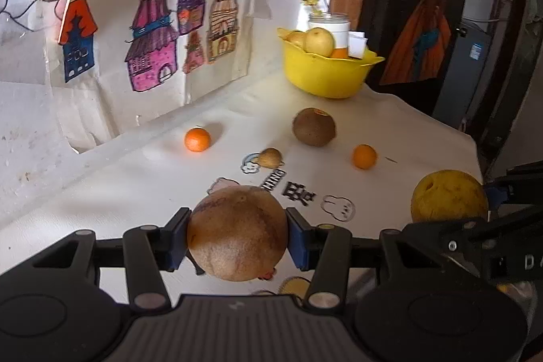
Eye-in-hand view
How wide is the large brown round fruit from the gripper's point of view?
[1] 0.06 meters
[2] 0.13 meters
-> 1
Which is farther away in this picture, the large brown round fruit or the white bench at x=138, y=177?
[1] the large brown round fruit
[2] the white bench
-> 1
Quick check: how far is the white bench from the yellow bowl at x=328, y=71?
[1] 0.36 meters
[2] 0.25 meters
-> 1
